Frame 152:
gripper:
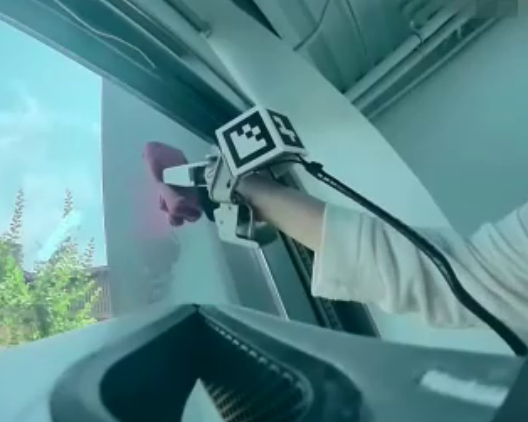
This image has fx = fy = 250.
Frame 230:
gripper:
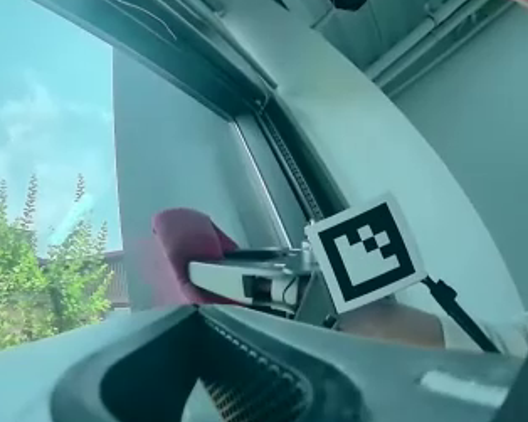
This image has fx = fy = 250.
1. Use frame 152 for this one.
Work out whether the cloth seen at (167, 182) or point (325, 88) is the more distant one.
point (325, 88)
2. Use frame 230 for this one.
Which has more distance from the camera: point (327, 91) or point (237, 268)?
point (327, 91)
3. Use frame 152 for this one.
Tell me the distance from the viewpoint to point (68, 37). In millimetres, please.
285
